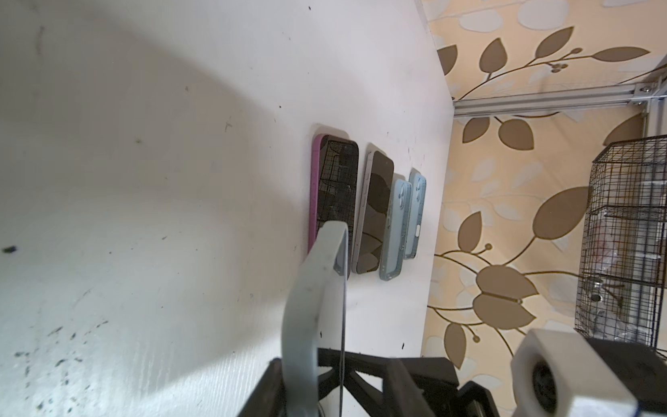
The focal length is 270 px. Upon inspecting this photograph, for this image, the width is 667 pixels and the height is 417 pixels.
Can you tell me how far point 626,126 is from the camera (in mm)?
610

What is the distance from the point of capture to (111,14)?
122 millimetres

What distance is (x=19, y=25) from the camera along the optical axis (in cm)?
10.1

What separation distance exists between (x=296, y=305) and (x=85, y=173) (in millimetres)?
112

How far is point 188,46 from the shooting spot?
150 millimetres

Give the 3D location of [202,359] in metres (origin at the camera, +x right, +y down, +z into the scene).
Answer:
(-0.084, 0.091, 0.170)

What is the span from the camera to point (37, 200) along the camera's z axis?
0.349ft

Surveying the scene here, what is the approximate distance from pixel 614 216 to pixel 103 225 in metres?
0.813

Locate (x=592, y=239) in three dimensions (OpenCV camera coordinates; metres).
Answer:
(0.517, 0.058, 0.525)

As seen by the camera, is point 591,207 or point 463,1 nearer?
point 463,1

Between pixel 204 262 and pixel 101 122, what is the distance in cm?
8.3

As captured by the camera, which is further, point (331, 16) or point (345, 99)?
point (345, 99)

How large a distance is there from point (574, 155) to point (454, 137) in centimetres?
28.3

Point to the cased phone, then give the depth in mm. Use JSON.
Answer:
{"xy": [306, 314], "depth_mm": 73}

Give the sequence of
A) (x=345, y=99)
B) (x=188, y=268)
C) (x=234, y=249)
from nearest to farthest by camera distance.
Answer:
1. (x=188, y=268)
2. (x=234, y=249)
3. (x=345, y=99)

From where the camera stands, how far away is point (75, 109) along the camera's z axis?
114 millimetres

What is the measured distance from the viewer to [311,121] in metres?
0.242

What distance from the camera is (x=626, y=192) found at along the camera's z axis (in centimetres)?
56.1
